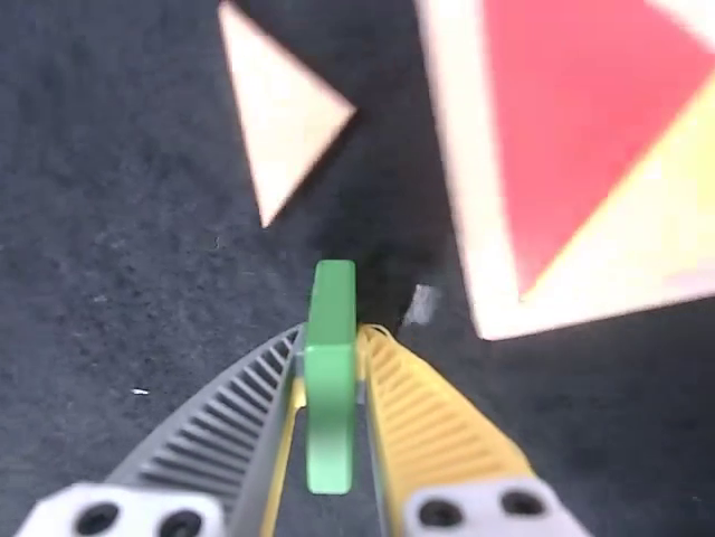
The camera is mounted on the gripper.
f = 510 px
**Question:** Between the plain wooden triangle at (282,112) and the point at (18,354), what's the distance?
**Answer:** 10.7 centimetres

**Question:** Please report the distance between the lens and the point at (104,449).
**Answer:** 16.4 centimetres

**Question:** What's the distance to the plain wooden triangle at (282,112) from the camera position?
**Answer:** 11.4 centimetres

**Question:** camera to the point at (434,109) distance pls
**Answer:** 12.0 centimetres

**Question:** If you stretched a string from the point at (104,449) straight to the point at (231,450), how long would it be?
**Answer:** 10.1 centimetres

